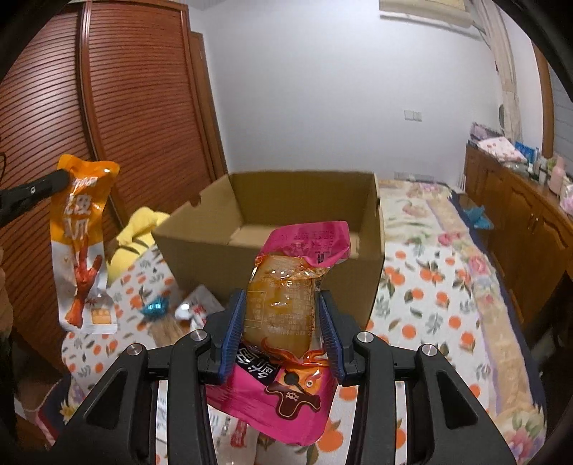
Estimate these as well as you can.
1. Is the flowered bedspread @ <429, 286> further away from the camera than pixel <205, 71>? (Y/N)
N
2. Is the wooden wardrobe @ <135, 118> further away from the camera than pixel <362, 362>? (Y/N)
Y
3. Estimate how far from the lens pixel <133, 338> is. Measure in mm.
About 266mm
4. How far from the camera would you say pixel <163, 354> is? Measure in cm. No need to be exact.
About 7cm
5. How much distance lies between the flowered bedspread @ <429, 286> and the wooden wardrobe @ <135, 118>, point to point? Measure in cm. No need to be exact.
About 117cm
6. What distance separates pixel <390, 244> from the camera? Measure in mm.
About 379mm
